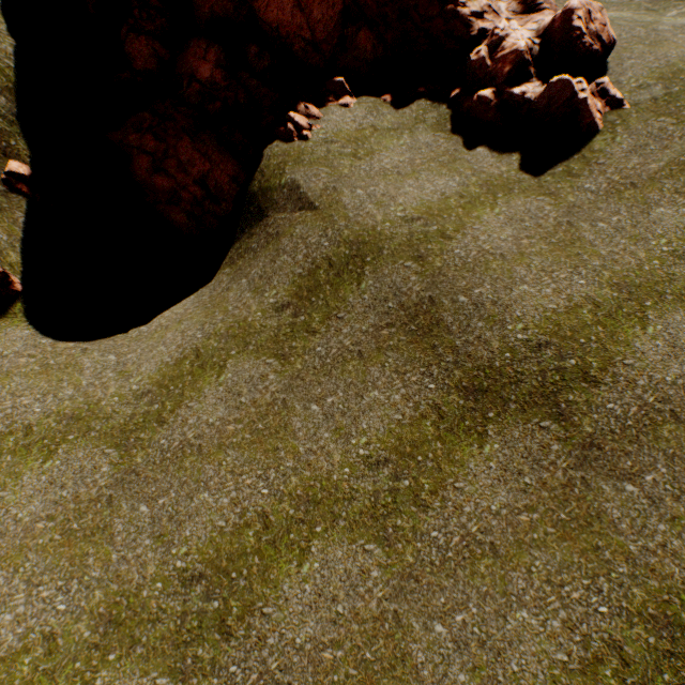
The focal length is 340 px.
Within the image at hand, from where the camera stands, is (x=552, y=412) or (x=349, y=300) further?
(x=349, y=300)

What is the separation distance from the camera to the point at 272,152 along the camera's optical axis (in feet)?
26.4

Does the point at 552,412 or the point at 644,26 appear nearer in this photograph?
the point at 552,412

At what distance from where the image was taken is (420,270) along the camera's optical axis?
6.06 metres

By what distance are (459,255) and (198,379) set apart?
5.15 m

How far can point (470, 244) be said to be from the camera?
6.15 meters

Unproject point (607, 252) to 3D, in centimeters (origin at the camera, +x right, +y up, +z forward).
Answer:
(450, 154, 582)

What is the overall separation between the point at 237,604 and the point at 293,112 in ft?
32.3

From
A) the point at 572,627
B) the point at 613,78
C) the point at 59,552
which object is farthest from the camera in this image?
the point at 613,78

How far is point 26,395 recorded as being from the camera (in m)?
6.23

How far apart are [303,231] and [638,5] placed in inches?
916

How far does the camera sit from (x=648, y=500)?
432 centimetres

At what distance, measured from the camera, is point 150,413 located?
6020 mm

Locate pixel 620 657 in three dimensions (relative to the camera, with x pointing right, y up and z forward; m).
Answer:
(3.10, -3.52, 3.83)

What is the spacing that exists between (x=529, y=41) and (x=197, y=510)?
1132cm

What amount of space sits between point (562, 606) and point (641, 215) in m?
6.33

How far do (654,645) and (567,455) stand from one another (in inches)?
81.4

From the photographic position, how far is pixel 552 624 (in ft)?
13.3

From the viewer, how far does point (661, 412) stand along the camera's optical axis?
462 cm

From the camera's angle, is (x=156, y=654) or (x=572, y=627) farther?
(x=156, y=654)

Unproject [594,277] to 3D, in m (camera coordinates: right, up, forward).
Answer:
(4.13, 1.06, 5.61)

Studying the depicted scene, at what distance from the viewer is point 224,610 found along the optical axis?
4.51 m

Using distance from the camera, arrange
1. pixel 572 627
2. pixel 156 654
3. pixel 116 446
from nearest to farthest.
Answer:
pixel 572 627
pixel 156 654
pixel 116 446
